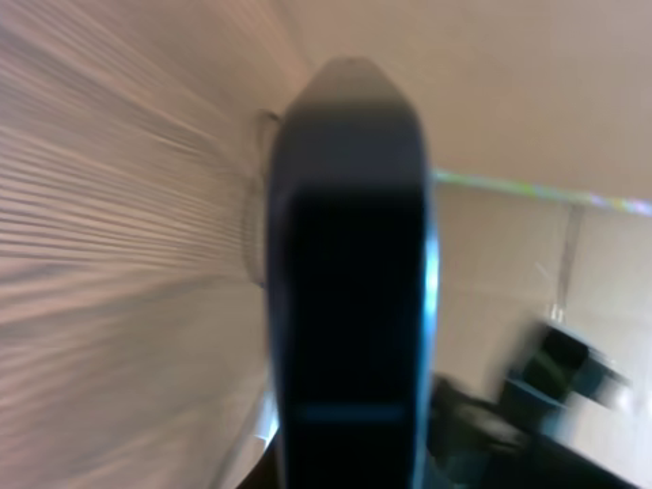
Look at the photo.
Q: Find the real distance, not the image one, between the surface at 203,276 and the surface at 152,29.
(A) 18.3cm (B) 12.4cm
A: (A)
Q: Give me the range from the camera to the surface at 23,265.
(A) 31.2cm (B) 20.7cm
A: (B)
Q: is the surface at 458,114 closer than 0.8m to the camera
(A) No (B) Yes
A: (B)
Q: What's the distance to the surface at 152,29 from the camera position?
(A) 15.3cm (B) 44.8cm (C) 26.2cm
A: (C)
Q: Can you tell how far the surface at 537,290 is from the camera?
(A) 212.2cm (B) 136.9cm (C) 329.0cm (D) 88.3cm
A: (D)
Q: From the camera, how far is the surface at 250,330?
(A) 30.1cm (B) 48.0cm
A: (B)
